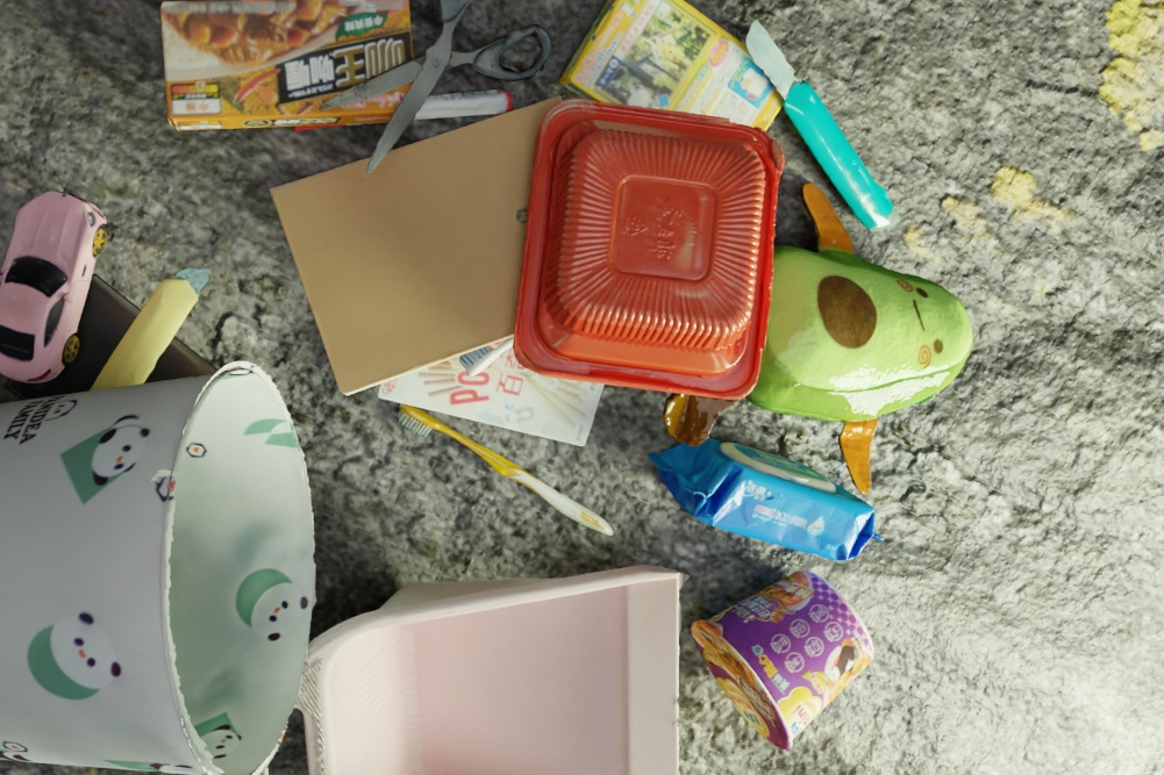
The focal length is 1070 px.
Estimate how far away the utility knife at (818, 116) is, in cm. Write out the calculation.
Edge pixels: (749, 31), (886, 226)
True size across the line of sight ≈ 16.7 cm
Size in the image = √((886 − 749)² + (226 − 31)²) = 238 px
Distance from the camera = focal length × true size / size in the image = 1070 × 16.7 / 238 = 75.1 cm
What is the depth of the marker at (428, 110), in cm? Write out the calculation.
Edge pixels: (295, 126), (512, 107)
True size across the line of sight ≈ 14.4 cm
Size in the image = √((512 − 295)² + (126 − 107)²) = 218 px
Distance from the camera = focal length × true size / size in the image = 1070 × 14.4 / 218 = 70.7 cm
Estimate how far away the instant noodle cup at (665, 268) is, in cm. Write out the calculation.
Edge pixels: (663, 110), (627, 386)
True size across the line of sight ≈ 17.6 cm
Size in the image = √((663 − 627)² + (386 − 110)²) = 278 px
Distance from the camera = focal length × true size / size in the image = 1070 × 17.6 / 278 = 67.7 cm
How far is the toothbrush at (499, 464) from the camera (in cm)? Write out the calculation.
Edge pixels: (400, 411), (612, 529)
True size across the line of sight ≈ 17.6 cm
Size in the image = √((612 − 400)² + (529 − 411)²) = 243 px
Distance from the camera = focal length × true size / size in the image = 1070 × 17.6 / 243 = 77.5 cm
